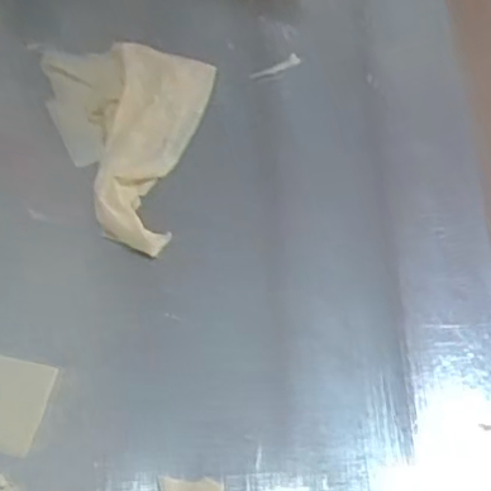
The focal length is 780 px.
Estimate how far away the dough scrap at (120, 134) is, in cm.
69.4
